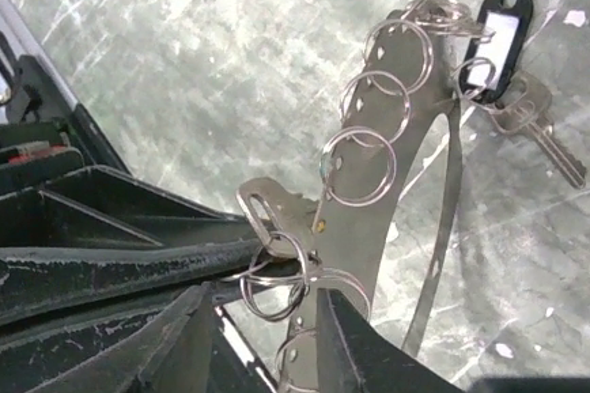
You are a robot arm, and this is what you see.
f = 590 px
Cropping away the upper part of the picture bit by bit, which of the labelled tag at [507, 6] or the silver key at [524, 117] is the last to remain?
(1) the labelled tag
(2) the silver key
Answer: (2)
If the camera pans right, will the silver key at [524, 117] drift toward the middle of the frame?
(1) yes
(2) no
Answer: (1)
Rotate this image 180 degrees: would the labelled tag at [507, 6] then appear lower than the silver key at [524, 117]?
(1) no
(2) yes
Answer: (2)
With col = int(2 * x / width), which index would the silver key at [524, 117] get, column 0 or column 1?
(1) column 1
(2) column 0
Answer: (1)
